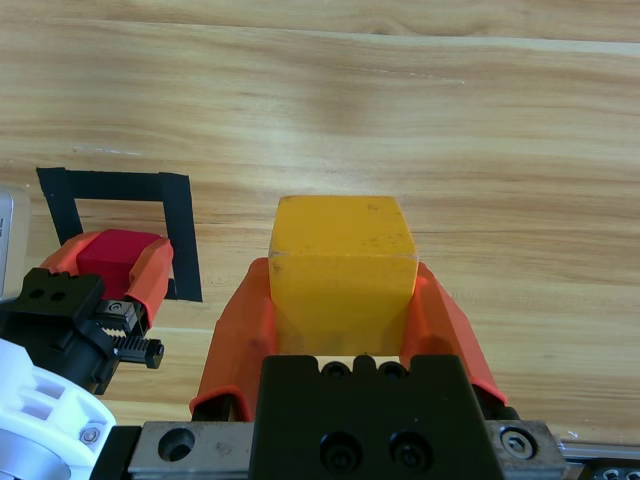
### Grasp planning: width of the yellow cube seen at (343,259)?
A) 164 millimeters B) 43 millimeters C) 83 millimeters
B

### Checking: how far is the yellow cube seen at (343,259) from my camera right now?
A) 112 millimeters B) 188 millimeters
A

